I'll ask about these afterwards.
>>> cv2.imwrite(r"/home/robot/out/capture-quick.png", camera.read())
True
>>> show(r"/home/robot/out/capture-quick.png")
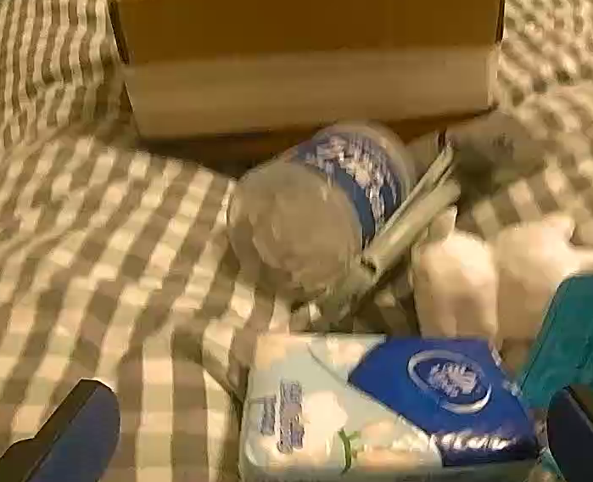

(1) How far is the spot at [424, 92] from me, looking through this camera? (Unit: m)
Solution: approximately 0.285m
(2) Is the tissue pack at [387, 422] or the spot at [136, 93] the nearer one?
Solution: the tissue pack at [387, 422]
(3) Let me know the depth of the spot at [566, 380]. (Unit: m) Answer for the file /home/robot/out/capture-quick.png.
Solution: approximately 0.129m
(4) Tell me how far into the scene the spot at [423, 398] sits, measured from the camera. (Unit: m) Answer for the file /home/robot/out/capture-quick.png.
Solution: approximately 0.123m
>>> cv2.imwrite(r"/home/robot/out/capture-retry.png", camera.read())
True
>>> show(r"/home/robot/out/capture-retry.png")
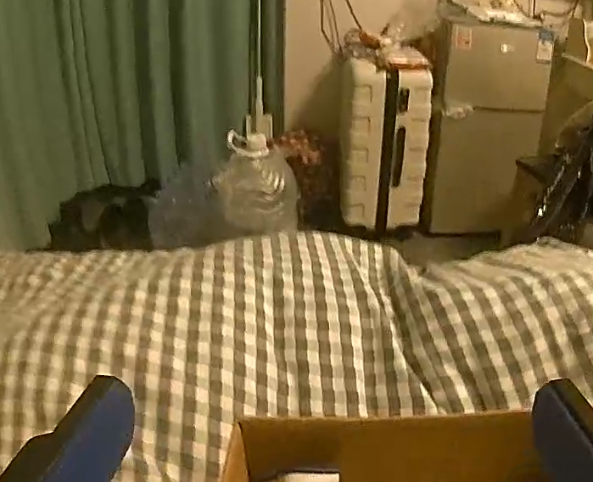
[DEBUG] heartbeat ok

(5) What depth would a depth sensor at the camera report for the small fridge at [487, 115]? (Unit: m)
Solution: approximately 1.694m
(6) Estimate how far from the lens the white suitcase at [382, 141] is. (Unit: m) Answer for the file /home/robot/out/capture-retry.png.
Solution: approximately 1.693m
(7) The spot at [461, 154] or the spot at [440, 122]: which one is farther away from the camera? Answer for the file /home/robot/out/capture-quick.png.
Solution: the spot at [440, 122]
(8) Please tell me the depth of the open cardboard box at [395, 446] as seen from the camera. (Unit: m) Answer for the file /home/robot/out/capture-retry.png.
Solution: approximately 0.276m
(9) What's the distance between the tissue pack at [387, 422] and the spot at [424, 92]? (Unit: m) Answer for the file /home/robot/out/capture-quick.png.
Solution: approximately 0.217m
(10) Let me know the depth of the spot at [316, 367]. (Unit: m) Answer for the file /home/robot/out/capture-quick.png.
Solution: approximately 0.134m
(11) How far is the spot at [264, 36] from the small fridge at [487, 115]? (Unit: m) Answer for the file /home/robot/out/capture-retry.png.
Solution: approximately 0.931m
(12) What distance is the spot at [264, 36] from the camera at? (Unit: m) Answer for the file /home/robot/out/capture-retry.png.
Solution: approximately 1.982m
